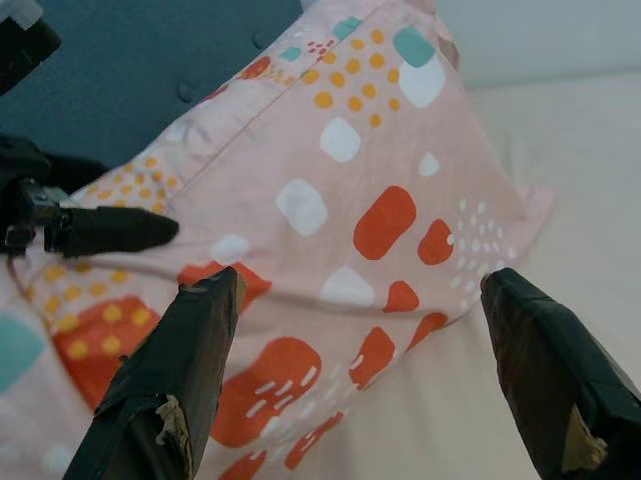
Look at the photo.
Prompt: Depth of the pillow at pixel (x=351, y=201) from the viewer?
[A] 341 mm
[B] 243 mm
Response: [A]

Prompt: Estimate depth: point (x=160, y=31).
[A] 222 mm
[B] 147 mm
[C] 505 mm
[D] 335 mm
Response: [C]

Prompt: Tell me the depth offset from point (x=17, y=272) to point (x=253, y=239).
[A] 165 mm
[B] 110 mm
[C] 73 mm
[D] 248 mm
Response: [C]

Prompt: Distance, the pillow at pixel (x=351, y=201) to point (x=253, y=239)?
[A] 192 mm
[B] 92 mm
[C] 44 mm
Response: [B]

Prompt: Point (x=72, y=110) from point (x=129, y=69), distance?
[A] 28 mm
[B] 51 mm
[C] 94 mm
Response: [C]

